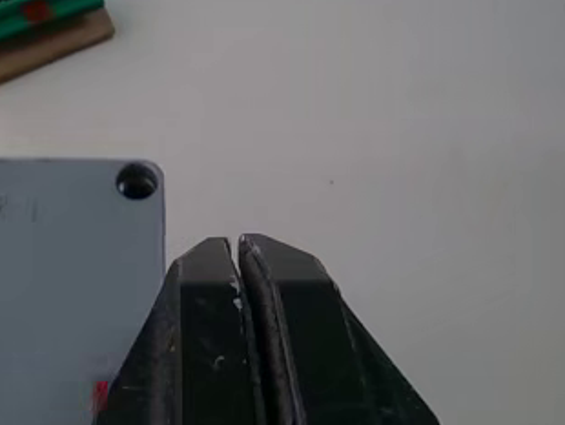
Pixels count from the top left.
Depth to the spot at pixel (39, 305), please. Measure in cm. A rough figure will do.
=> roughly 11 cm
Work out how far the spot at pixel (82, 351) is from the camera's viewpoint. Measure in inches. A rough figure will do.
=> roughly 4 in
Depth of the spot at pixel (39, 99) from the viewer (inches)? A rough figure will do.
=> roughly 8 in
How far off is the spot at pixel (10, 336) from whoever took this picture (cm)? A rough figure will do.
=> roughly 10 cm
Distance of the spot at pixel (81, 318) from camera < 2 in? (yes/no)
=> no
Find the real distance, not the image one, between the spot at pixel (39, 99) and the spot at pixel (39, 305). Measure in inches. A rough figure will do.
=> roughly 4 in
